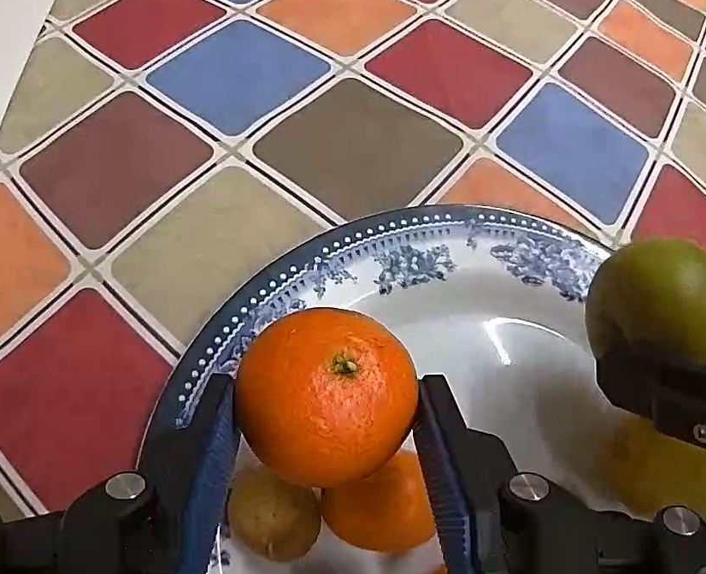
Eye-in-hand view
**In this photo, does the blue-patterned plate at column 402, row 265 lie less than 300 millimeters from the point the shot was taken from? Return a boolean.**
true

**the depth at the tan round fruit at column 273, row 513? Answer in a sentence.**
Its depth is about 129 millimeters.

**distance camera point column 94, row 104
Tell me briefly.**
217 millimeters, roughly.

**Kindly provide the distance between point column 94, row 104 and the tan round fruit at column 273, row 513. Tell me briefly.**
198 millimeters

